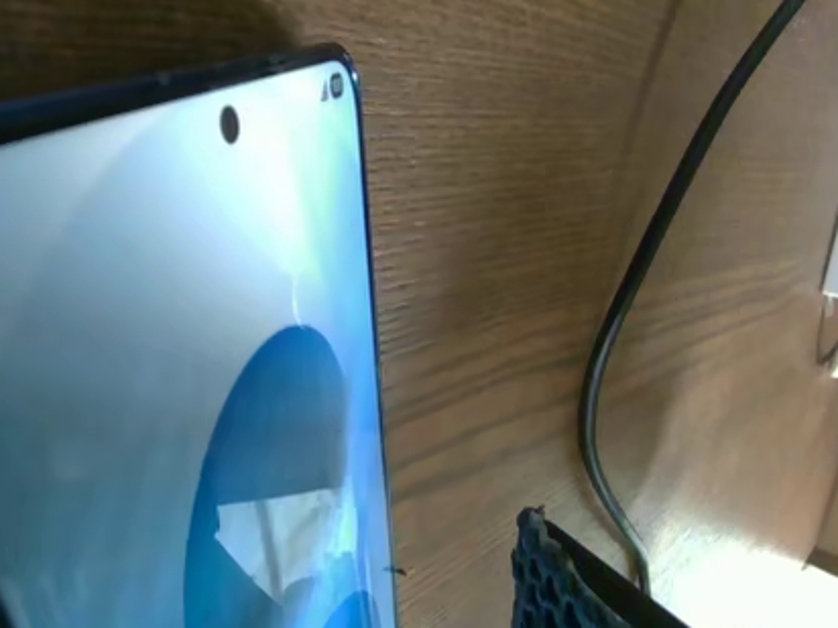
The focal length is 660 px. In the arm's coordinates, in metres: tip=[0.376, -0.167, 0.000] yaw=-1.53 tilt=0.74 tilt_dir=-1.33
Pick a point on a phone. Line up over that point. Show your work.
Phone: pixel (182, 551)
Going straight down, the gripper lands at: (269, 502)
Gap right in the image ≈ -0.024 m
Gap up in the image ≈ 0.011 m (measured in the arm's xy plane; from this camera angle, the point appears below the landing spot)
Image right, in the arm's axes = (cos(yaw), sin(yaw)) = (cos(-1.53), sin(-1.53)) = (0.041, -0.999)
Image up, in the arm's axes = (-sin(yaw), cos(yaw)) = (0.999, 0.041)
Move = gap right × image right + gap up × image up = -0.024 × (0.041, -0.999) + 0.011 × (0.999, 0.041) = (0.010, 0.024) m
New position = tip + move = (0.376, -0.167) + (0.010, 0.024) = (0.386, -0.143) m
Length of the move = √(0.010² + 0.024²) = 0.026 m
Already lined up (within 0.02 m)? 0.026 ≥ 0.02, so no
